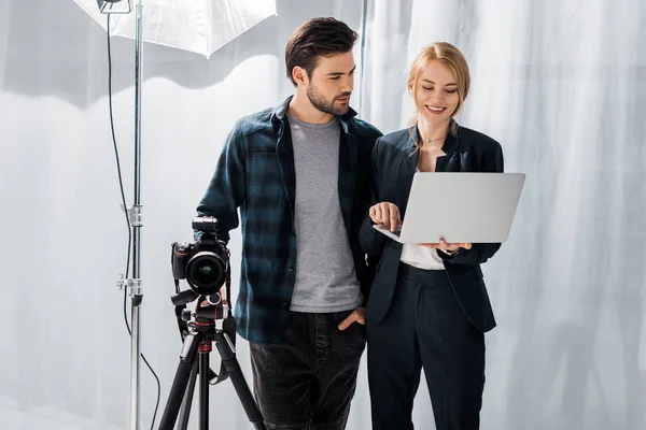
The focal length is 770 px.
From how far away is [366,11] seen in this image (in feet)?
7.55

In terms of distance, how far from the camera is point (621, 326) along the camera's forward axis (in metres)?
2.16

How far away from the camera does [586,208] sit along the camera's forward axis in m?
2.15

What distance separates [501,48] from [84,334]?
1749mm

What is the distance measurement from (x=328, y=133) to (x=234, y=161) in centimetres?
23

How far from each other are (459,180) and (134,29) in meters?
1.12

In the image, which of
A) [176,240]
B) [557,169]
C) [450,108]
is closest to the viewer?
[450,108]

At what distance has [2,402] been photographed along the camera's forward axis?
2.83m

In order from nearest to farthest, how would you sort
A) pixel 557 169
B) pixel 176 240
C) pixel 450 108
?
pixel 450 108, pixel 557 169, pixel 176 240

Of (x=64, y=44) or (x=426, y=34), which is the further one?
(x=64, y=44)

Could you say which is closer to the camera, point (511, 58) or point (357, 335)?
point (357, 335)

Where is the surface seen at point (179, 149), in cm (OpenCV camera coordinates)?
(-49, -22, 261)

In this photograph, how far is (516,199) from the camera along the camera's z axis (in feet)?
5.09

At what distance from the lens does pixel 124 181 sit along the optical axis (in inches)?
106

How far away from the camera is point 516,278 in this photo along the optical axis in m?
2.23

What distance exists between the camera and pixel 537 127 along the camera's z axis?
2.17m

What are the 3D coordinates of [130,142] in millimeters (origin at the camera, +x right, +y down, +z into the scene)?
(-669, -253, 2680)

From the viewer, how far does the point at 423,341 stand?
166cm

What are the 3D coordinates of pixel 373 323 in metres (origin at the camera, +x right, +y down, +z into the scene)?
(0.11, 0.24, 1.72)

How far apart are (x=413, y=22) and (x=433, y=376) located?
3.51ft

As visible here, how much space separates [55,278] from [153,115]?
0.71 meters

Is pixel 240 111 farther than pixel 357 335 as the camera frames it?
Yes

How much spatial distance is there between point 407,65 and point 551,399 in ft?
3.48
